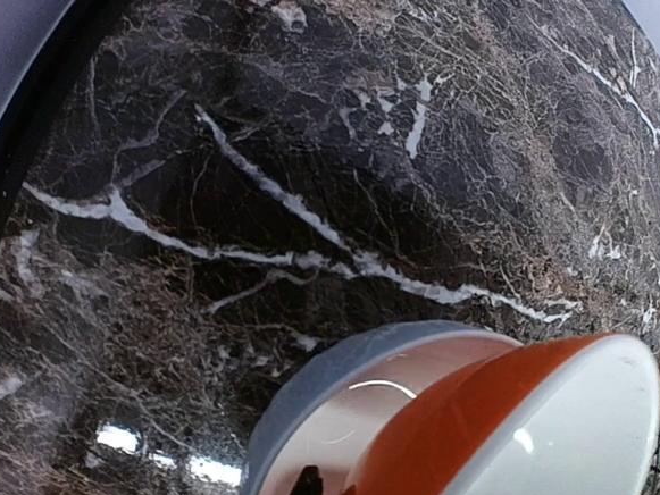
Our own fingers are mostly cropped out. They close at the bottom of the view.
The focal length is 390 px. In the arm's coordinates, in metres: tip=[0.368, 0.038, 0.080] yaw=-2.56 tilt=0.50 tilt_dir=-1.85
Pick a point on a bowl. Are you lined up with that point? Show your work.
Bowl: at (526, 449)
Spot straight below the gripper: (286, 395)
Error right in the image ≈ 0.069 m
Error up in the image ≈ -0.012 m
Image right, in the arm's axes = (cos(yaw), sin(yaw)) = (cos(-2.56), sin(-2.56)) = (-0.836, -0.549)
Image up, in the arm's axes = (-sin(yaw), cos(yaw)) = (0.549, -0.836)
Move = error right × image right + error up × image up = 0.069 × (-0.836, -0.549) + (-0.012) × (0.549, -0.836) = (-0.064, -0.028) m
Goal = tip + move = (0.368, 0.038) + (-0.064, -0.028) = (0.304, 0.010) m
Length of the move = √((-0.064)² + (-0.028)²) = 0.070 m
Lined up (within 0.02 m)? 0.070 ≥ 0.02, so no
